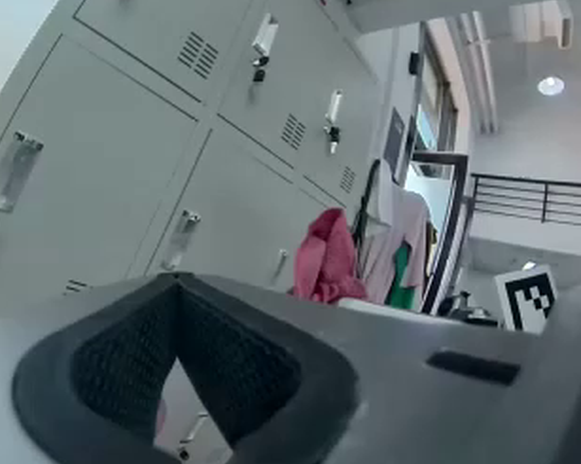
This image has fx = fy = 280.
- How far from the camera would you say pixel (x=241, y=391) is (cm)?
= 9.2
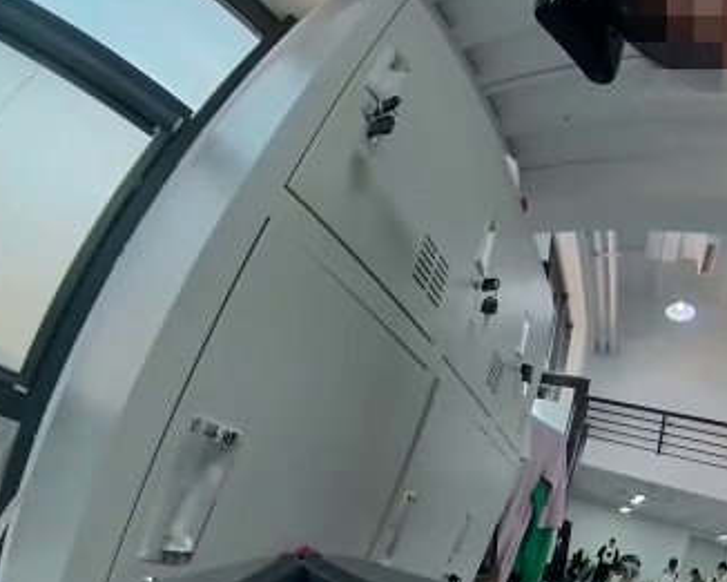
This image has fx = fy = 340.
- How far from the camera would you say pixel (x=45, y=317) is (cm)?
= 57.4
